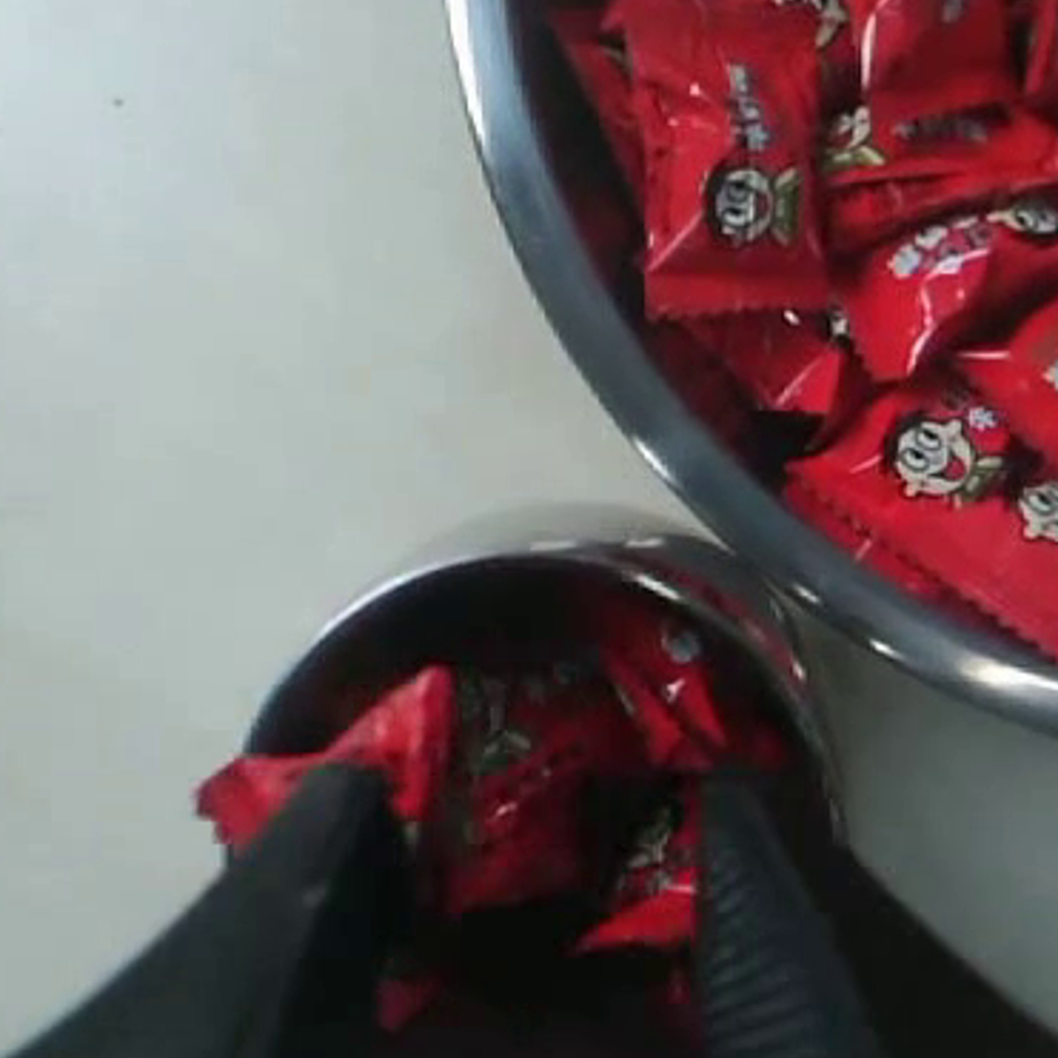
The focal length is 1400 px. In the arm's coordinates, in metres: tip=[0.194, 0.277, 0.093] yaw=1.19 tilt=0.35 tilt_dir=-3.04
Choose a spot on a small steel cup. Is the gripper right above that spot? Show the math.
Small steel cup: pixel (483, 557)
Where the gripper would land: (615, 713)
Gap right in the image ≈ -0.011 m
Gap up in the image ≈ 0.022 m
Image right, in the arm's axes = (cos(yaw), sin(yaw)) = (cos(1.19), sin(1.19)) = (0.372, 0.928)
Image up, in the arm's axes = (-sin(yaw), cos(yaw)) = (-0.928, 0.372)
Move = gap right × image right + gap up × image up = -0.011 × (0.372, 0.928) + 0.022 × (-0.928, 0.372) = (-0.025, -0.002) m
New position = tip + move = (0.194, 0.277) + (-0.025, -0.002) = (0.169, 0.275) m
Distance to move = √((-0.025)² + (-0.002)²) = 0.025 m
Lined up (within 0.02 m)? 0.025 ≥ 0.02, so no
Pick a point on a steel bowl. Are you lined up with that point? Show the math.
Steel bowl: pixel (583, 349)
Where the gripper would land: (615, 713)
Gap right in the image ≈ -0.006 m
Gap up in the image ≈ 0.047 m
Image right, in the arm's axes = (cos(yaw), sin(yaw)) = (cos(1.19), sin(1.19)) = (0.372, 0.928)
Image up, in the arm's axes = (-sin(yaw), cos(yaw)) = (-0.928, 0.372)
Move = gap right × image right + gap up × image up = -0.006 × (0.372, 0.928) + 0.047 × (-0.928, 0.372) = (-0.046, 0.012) m
New position = tip + move = (0.194, 0.277) + (-0.046, 0.012) = (0.148, 0.289) m
Distance to move = √((-0.046)² + 0.012²) = 0.048 m
Lined up (within 0.02 m)? 0.048 ≥ 0.02, so no
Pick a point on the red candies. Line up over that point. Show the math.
Red candies: pixel (1010, 206)
Where the gripper would land: (615, 713)
Gap right in the image ≈ 0.051 m
Gap up in the image ≈ 0.069 m
Image right, in the arm's axes = (cos(yaw), sin(yaw)) = (cos(1.19), sin(1.19)) = (0.372, 0.928)
Image up, in the arm's axes = (-sin(yaw), cos(yaw)) = (-0.928, 0.372)
Move = gap right × image right + gap up × image up = 0.051 × (0.372, 0.928) + 0.069 × (-0.928, 0.372) = (-0.045, 0.073) m
New position = tip + move = (0.194, 0.277) + (-0.045, 0.073) = (0.149, 0.350) m
Distance to move = √((-0.045)² + 0.073²) = 0.086 m
Lined up before moving (within 0.02 m)? 0.086 ≥ 0.02, so no
